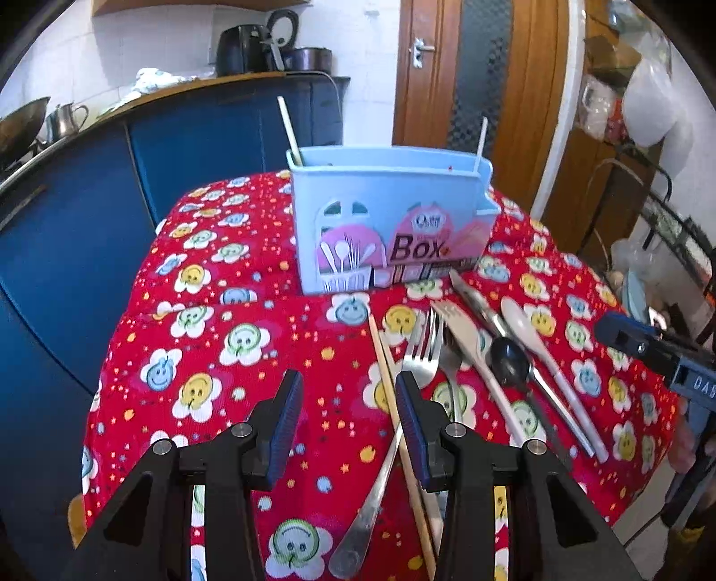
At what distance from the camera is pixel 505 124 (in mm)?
1029

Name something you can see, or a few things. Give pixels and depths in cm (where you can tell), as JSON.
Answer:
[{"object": "chopsticks", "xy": [390, 397]}, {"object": "black spoon", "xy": [508, 357], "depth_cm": 17.4}, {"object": "metal fork", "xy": [425, 353], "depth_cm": 18.5}, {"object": "white spoon", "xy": [532, 330], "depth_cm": 19.9}, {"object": "blue utensil box", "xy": [389, 223], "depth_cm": 19.8}, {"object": "red flowered tabletop", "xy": [215, 357], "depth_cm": 18.4}]

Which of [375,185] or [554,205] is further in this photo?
[554,205]

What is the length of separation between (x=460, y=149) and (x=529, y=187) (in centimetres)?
44.6

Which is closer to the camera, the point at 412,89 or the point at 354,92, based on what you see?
the point at 412,89

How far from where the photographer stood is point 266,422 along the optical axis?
0.272 feet

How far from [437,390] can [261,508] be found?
0.13m

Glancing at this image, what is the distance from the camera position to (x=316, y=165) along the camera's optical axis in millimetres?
209

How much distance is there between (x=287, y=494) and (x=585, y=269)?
42.4 cm

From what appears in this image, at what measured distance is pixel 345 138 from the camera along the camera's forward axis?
1388 mm

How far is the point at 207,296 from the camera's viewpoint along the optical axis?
0.24 m

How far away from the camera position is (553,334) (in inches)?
7.99

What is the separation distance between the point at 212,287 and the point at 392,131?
1.44 m

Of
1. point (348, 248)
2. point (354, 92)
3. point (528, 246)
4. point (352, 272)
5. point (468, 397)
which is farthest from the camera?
point (354, 92)

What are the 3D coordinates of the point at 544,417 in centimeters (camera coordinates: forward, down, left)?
(14.8, 7.8, -13.6)

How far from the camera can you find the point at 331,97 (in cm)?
107.5

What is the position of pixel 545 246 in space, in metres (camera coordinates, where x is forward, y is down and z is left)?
(0.343, -0.092, -0.298)

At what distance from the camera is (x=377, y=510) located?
0.388ft
